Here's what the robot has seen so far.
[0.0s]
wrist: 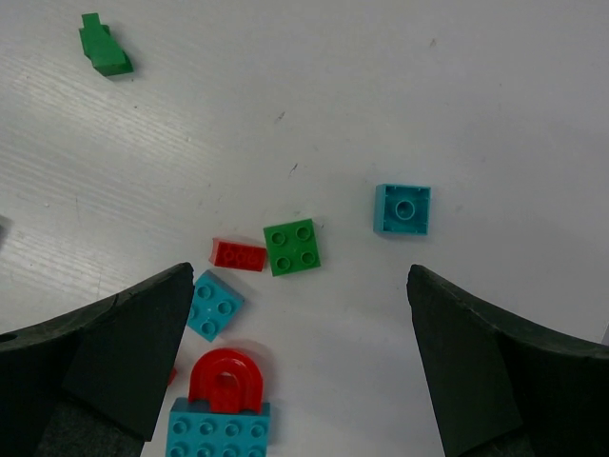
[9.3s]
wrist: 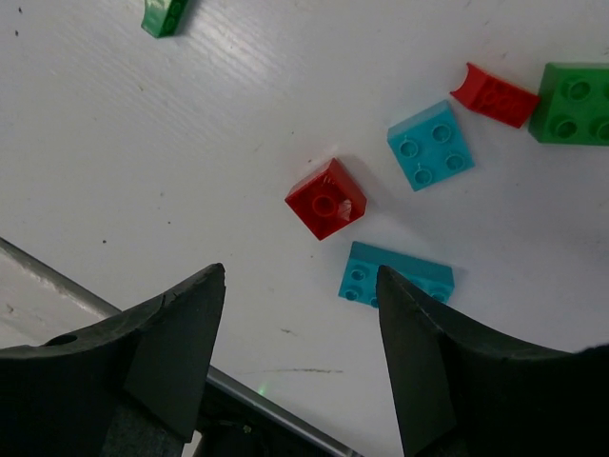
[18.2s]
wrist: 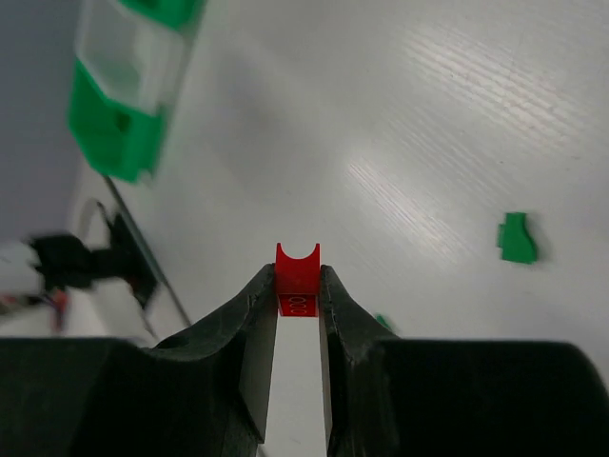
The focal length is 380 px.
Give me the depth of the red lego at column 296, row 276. 5.2 inches.
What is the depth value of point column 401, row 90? 11.9 inches.
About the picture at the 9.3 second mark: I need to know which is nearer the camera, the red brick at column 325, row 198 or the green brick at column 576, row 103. The green brick.
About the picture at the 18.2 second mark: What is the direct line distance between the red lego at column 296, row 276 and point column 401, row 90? 8.9 inches.
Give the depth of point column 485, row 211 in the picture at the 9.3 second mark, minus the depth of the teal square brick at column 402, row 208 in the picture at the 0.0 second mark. -1.4 inches.
